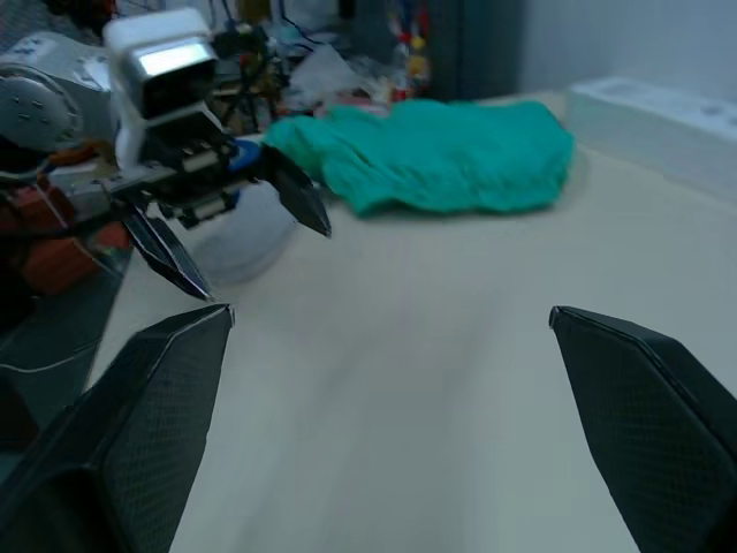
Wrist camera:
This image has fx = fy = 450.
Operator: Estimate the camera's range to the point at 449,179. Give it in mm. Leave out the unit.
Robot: 444
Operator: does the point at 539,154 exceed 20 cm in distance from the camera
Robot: Yes.
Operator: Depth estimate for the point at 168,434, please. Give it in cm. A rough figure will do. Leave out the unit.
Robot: 7
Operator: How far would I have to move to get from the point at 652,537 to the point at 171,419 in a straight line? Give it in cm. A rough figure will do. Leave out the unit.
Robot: 8
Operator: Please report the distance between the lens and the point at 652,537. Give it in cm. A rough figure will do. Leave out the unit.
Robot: 7
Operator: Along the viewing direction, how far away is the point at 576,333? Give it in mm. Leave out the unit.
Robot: 93
